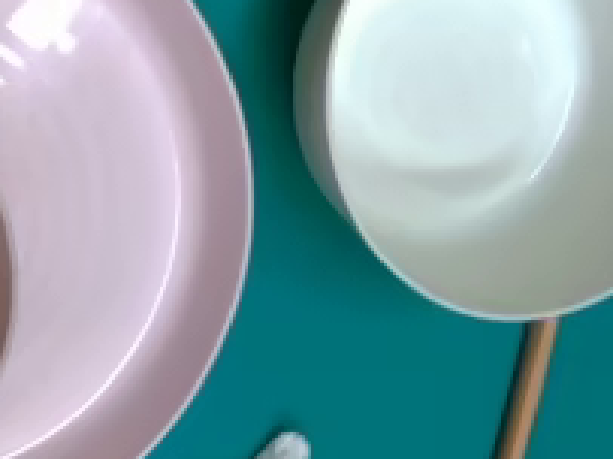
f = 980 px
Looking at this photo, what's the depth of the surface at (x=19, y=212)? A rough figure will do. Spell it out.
two hundred sixty-one millimetres

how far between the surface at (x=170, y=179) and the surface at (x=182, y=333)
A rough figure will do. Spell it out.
forty-four millimetres

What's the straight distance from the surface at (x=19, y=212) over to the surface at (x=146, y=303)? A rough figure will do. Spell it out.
forty-five millimetres

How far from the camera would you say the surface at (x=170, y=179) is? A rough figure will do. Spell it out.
two hundred seventy-seven millimetres

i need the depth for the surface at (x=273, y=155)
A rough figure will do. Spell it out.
two hundred ninety-four millimetres

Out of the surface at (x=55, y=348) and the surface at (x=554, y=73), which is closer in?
the surface at (x=55, y=348)

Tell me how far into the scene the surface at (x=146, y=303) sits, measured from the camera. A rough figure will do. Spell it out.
two hundred seventy-nine millimetres

